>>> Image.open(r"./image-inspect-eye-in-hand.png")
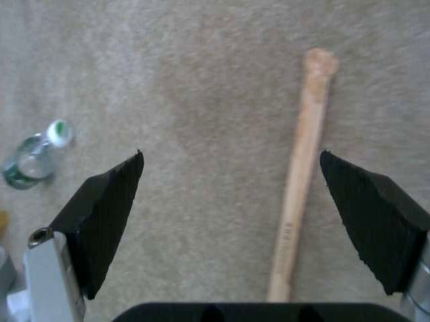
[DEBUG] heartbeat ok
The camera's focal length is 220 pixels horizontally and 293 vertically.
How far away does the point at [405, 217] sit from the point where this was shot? ~70 mm
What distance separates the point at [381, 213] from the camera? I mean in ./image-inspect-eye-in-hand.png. ~78 mm
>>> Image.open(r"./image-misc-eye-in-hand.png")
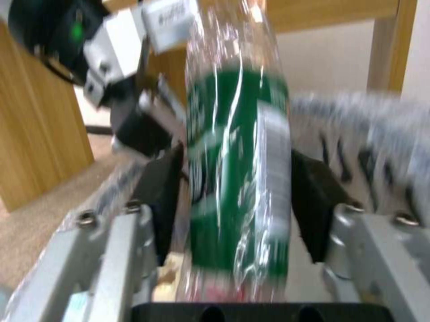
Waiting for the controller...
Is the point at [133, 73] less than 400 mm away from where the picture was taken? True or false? true
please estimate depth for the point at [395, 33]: ~268 mm
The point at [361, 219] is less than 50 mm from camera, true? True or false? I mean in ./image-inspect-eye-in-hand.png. false
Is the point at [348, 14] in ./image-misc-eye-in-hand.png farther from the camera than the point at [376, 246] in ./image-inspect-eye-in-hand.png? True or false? true
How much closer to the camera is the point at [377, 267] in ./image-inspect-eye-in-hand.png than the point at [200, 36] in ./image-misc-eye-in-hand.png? 34 mm
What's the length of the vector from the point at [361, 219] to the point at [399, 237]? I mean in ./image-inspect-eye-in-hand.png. ~17 mm
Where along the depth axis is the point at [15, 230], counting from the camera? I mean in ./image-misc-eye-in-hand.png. ~777 mm
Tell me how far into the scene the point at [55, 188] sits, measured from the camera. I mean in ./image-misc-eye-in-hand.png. ~964 mm
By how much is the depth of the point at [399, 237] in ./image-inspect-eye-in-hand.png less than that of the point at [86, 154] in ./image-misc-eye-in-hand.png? 1009 mm
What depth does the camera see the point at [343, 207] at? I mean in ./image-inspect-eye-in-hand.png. ~101 mm
